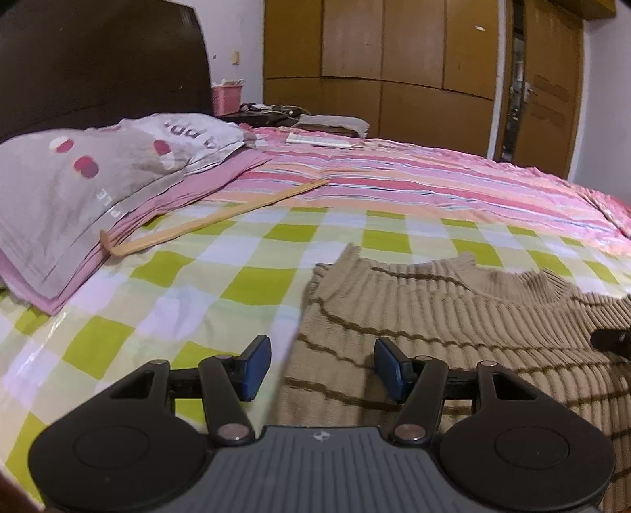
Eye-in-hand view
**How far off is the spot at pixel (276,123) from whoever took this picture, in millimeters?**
Approximately 1240 millimeters.

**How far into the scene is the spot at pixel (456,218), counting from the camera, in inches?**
I'd estimate 17 inches.

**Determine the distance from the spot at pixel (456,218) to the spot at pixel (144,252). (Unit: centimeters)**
I get 43 centimeters.

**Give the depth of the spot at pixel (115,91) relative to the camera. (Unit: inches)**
The depth is 25 inches.

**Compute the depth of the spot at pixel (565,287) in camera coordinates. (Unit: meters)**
Its depth is about 0.24 meters.

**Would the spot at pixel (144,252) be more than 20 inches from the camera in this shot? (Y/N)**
N

